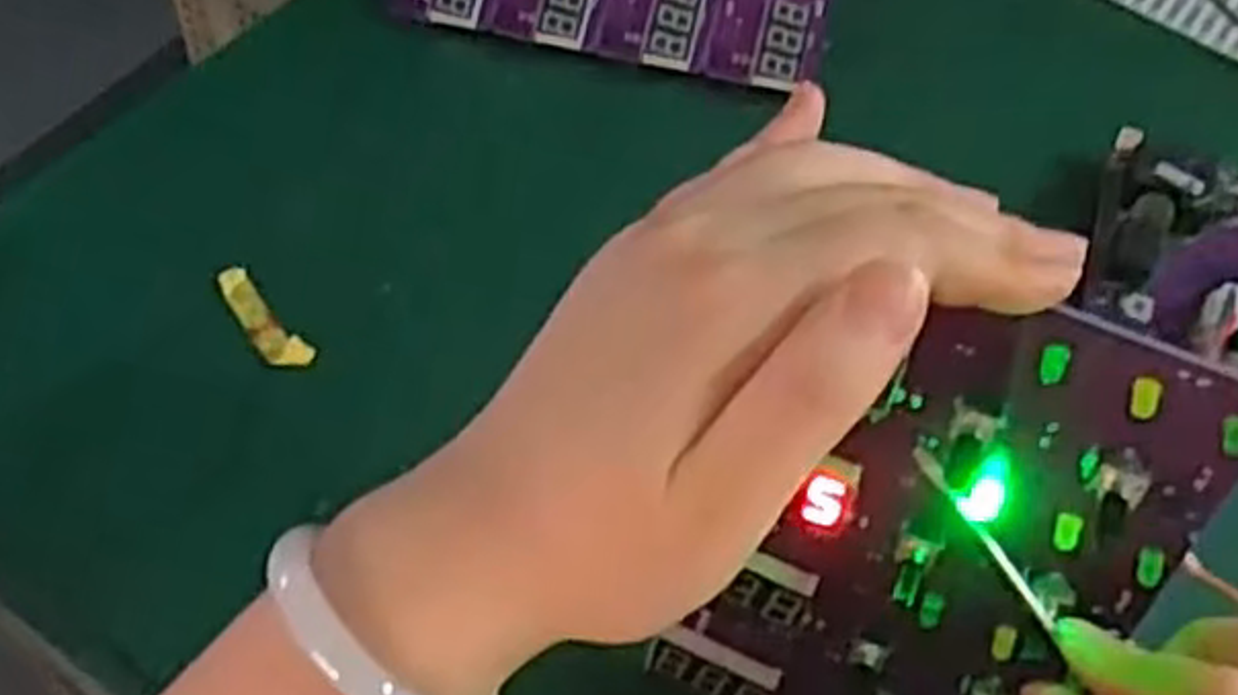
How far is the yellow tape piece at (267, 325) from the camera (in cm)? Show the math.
Edges: (219, 272), (303, 368)
Actual size ≈ 4.7 cm
Apparent size = √((303 - 219)² + (368 - 272)²) = 128 px
Focal length ≈ 1360 px
Distance = focal length · actual size / apparent size = 1360 · 4.7 / 128 = 49.9 cm
